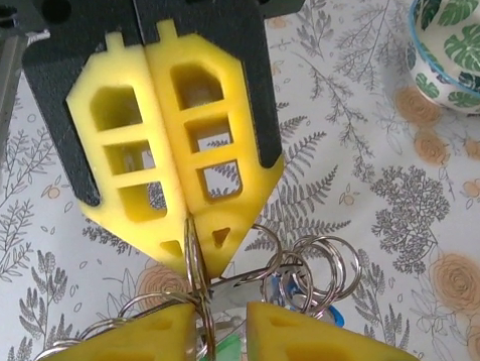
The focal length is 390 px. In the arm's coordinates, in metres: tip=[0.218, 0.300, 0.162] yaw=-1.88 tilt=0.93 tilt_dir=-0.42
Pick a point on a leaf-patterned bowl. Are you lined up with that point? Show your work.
Leaf-patterned bowl: at (471, 45)
Going straight down, the gripper lands at: (181, 355)
Error right in the picture ~ 0.246 m
Error up in the picture ~ 0.243 m
Picture right, in the arm's axes = (cos(yaw), sin(yaw)) = (cos(-1.88), sin(-1.88)) = (-0.304, -0.953)
Picture up, in the arm's axes = (-sin(yaw), cos(yaw)) = (0.953, -0.304)
Move = error right * picture right + error up * picture up = 0.246 * (-0.304, -0.953) + 0.243 * (0.953, -0.304) = (0.157, -0.308) m
Goal = tip + move = (0.218, 0.300) + (0.157, -0.308) = (0.375, -0.008) m
Distance to move = sqrt(0.157**2 + (-0.308)**2) = 0.346 m
Lined up (within 0.02 m)? 0.346 >= 0.02, so no
